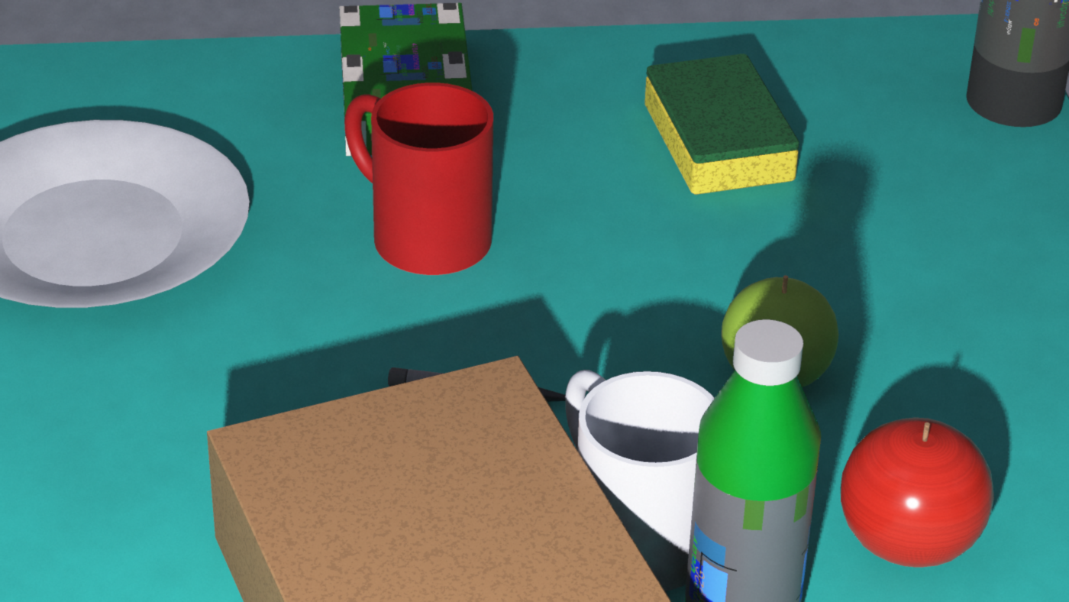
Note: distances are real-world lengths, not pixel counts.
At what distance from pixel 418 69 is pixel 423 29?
0.046m

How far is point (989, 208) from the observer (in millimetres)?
1493

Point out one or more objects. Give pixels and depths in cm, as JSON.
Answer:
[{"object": "mug", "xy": [427, 184], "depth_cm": 139.3}, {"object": "sponge", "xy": [721, 124], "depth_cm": 150.6}]

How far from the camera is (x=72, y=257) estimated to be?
1432 mm

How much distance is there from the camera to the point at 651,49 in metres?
1.623

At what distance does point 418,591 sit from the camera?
3.717 ft

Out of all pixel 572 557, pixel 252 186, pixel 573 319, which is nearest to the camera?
pixel 572 557

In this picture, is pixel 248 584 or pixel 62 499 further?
pixel 62 499

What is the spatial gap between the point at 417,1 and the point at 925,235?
1759mm

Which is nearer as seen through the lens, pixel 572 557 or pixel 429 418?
pixel 572 557

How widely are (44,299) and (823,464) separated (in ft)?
1.416

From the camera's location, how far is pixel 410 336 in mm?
1389

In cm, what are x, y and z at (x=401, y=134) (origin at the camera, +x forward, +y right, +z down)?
(144.4, -7.6, -9.5)

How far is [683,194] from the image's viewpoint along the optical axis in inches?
59.00

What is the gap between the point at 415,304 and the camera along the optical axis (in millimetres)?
1411

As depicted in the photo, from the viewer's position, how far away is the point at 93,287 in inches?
55.42

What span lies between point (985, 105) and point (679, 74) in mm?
192

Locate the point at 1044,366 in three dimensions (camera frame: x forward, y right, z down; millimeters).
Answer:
(1380, 279, 36)
